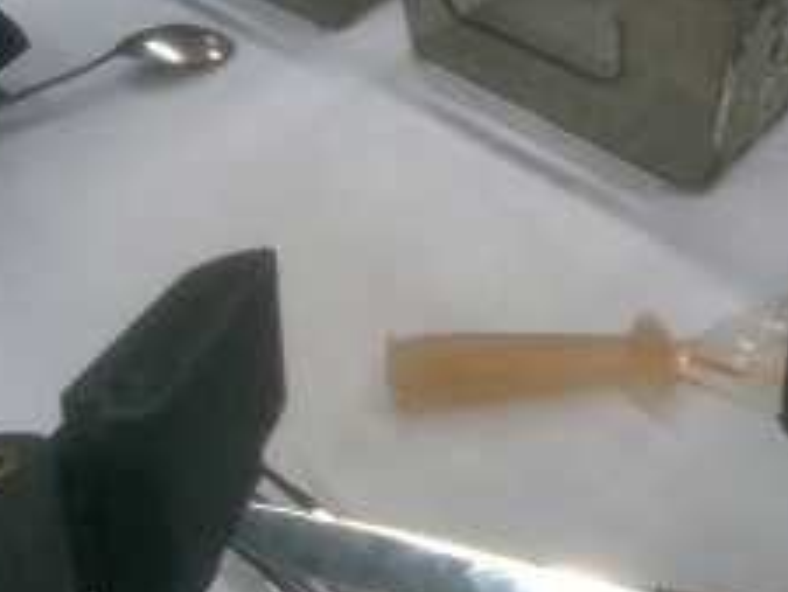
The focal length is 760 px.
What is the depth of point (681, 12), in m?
0.216
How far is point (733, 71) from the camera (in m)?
0.228
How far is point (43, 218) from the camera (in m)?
0.288
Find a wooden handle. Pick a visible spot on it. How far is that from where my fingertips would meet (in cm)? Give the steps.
Where the fingertips would meet: at (525, 290), depth ~ 11.2 cm
Wooden handle: at (457, 366), depth ~ 20.6 cm
Ahead = object depth - fingertip depth = 20.6 - 11.2 = 9.4 cm
Right of the fingertips ~ -1.1 cm
Down from the fingertips ~ 2.6 cm
Straight-line distance = sqrt(ahead**2 + right**2 + down**2) = sqrt(9.4**2 + (-1.1)**2 + 2.6**2) = 9.8 cm
